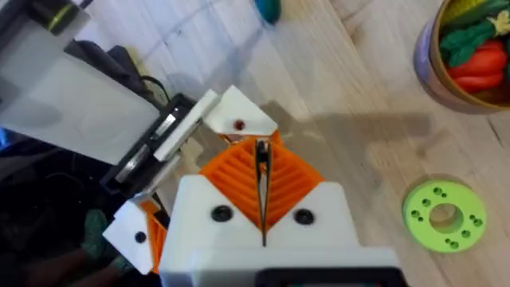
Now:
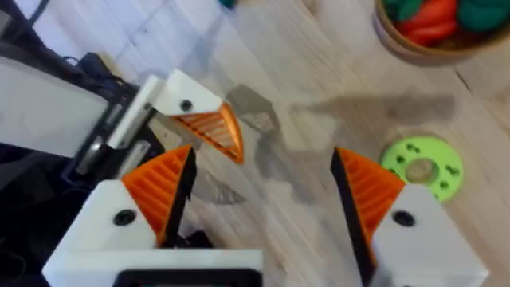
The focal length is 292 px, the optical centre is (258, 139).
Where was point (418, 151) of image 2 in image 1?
[445, 196]
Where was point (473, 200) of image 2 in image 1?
[491, 252]
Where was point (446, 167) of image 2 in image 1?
[470, 216]
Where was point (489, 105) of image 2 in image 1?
out of view
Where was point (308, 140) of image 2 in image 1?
[332, 168]
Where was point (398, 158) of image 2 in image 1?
[424, 200]
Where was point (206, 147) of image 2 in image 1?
hidden
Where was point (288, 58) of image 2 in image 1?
[323, 83]
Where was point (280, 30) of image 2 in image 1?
[319, 54]
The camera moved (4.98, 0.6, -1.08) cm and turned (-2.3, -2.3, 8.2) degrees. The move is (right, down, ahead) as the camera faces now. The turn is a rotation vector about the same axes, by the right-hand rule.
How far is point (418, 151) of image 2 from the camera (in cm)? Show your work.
In image 1: (445, 196)
Lens distortion: small
Corrected for the turn = (445, 196) rotated by (2.3, 2.3, -8.2) degrees = (466, 157)
Parallax in x = 466 - 418 = 48 px
Pixels from centre = 466 - 258 = 208 px
Depth = (focal length * move right - pixels from centre * move ahead) / parallax = (292 * 4.98 - 208 * (-1.08)) / 48 = (1454.16 - (-224.64)) / 48 = 1678.8 / 48 = 35.0 cm
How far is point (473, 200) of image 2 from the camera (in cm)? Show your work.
In image 1: (491, 252)
Lens distortion: small
Corrected for the turn = (491, 252) rotated by (2.3, 2.3, -8.2) degrees = (521, 207)
Parallax in x = 521 - 473 = 48 px
Pixels from centre = 521 - 258 = 263 px
Depth = (focal length * move right - pixels from centre * move ahead) / parallax = (292 * 4.98 - 263 * (-1.08)) / 48 = (1454.16 - (-284.04)) / 48 = 1738.2 / 48 = 36.2 cm
